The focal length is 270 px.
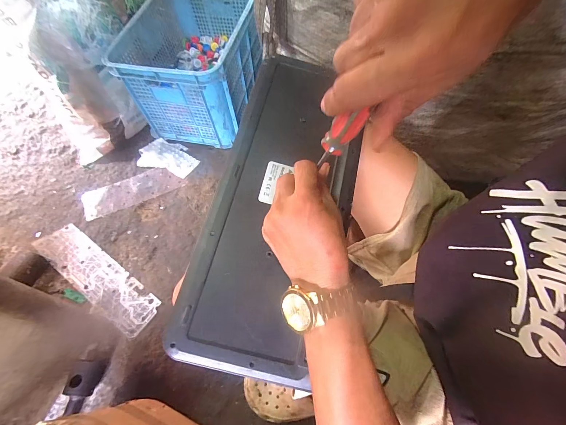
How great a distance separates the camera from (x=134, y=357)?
0.670 meters

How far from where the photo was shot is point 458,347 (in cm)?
29.5

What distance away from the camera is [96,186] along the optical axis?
0.903 metres

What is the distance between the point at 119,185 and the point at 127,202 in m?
0.076

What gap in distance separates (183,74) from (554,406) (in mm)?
867

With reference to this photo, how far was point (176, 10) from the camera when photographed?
3.307ft

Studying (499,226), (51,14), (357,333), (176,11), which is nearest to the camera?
(357,333)

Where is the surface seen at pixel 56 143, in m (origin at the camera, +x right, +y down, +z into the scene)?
(-0.820, -0.248, 0.986)

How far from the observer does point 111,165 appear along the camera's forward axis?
0.947 meters

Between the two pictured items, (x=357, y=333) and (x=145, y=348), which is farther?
(x=145, y=348)

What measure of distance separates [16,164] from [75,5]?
56.9cm

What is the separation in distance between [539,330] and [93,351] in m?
0.828

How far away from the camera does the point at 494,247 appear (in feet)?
0.930

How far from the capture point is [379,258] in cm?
50.7

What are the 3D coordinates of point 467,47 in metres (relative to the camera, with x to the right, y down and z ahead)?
(0.090, -0.080, 0.133)

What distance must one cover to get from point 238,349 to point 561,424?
25.3 centimetres

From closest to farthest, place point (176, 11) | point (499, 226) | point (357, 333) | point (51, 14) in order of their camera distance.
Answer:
1. point (357, 333)
2. point (499, 226)
3. point (51, 14)
4. point (176, 11)

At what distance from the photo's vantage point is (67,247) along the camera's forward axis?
0.789 meters

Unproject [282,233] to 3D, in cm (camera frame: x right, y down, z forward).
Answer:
(-0.1, 1.9, 25.3)

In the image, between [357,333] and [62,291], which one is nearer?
[357,333]

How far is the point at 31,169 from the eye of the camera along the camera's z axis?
92.1cm

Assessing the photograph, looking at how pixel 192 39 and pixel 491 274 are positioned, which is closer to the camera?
pixel 491 274

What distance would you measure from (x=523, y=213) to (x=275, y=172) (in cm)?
25.9
